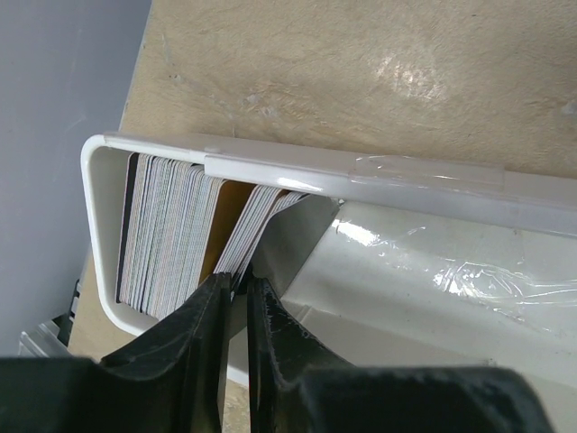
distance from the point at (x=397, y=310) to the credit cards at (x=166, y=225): 4 inches
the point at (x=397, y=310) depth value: 7 inches
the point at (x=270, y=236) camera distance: 6 inches
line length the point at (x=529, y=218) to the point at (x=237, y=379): 5 inches
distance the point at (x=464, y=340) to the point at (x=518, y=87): 4 inches
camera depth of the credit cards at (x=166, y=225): 6 inches
